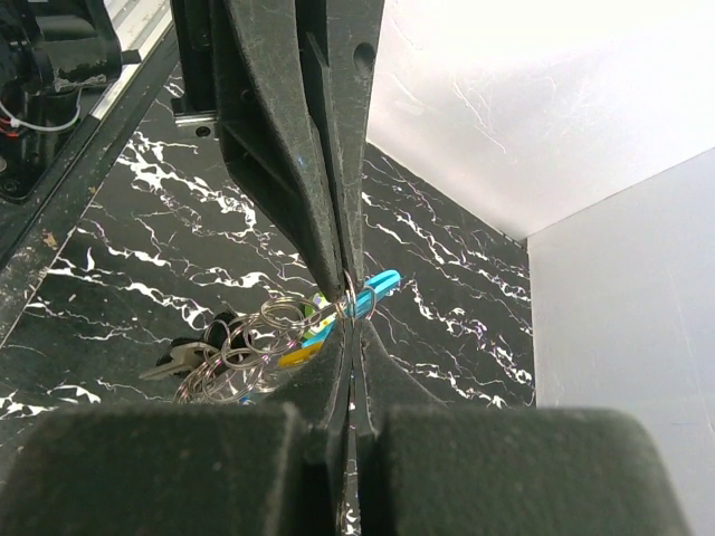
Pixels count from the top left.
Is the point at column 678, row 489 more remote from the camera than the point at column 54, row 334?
yep
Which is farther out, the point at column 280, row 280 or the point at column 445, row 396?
the point at column 445, row 396
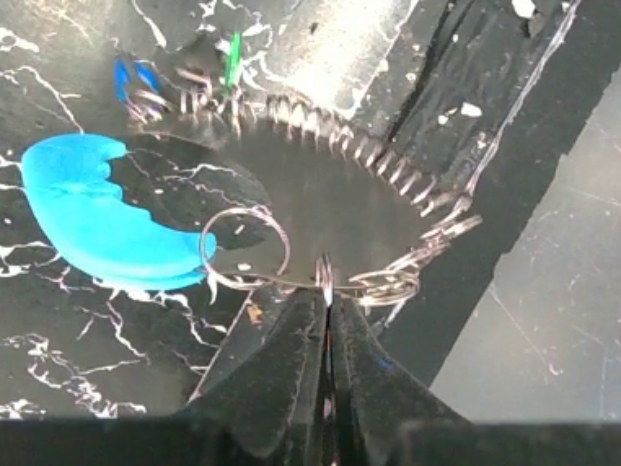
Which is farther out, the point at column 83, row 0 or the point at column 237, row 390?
the point at column 83, row 0
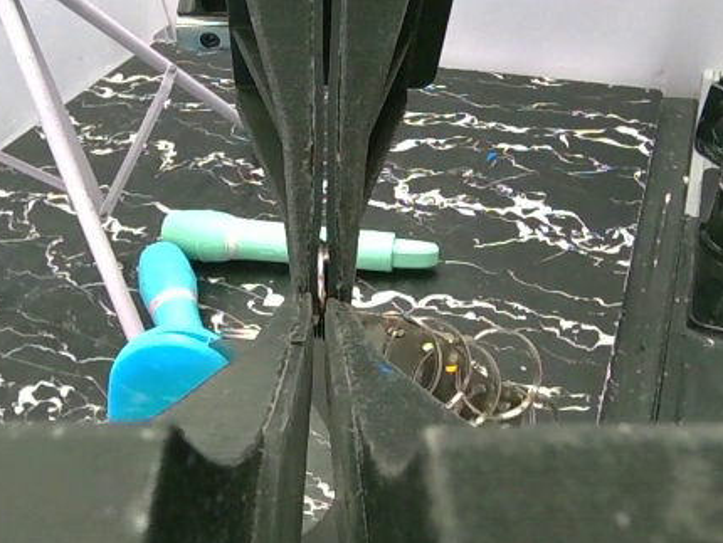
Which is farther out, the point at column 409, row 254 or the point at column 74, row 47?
the point at column 74, row 47
